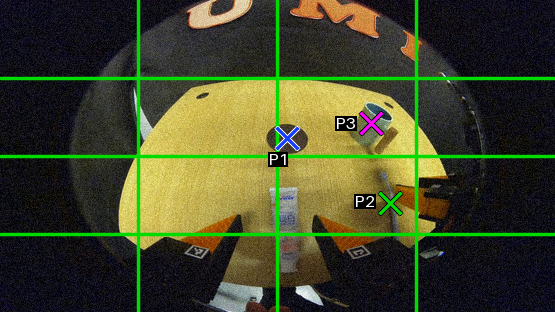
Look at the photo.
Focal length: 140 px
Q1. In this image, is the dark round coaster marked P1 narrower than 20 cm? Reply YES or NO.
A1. YES

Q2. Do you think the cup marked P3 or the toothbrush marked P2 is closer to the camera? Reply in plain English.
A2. Comparing how far the cup marked P3 and the toothbrush marked P2 are from the camera, the nearer is the toothbrush.

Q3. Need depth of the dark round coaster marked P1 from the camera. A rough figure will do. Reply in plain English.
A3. The depth of the dark round coaster marked P1 is 32 cm.

